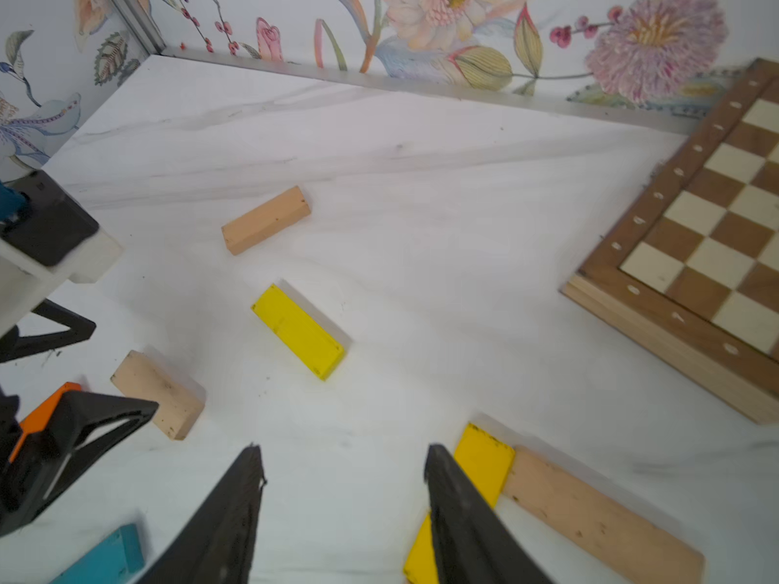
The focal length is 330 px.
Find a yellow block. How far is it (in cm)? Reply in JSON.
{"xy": [305, 337], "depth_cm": 26.1}
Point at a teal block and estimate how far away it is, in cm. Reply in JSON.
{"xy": [113, 560], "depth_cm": 22.1}
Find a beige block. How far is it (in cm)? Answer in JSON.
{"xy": [139, 378], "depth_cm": 27.7}
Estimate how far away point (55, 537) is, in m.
0.250
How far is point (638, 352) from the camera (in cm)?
22.3
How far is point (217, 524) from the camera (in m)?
0.068
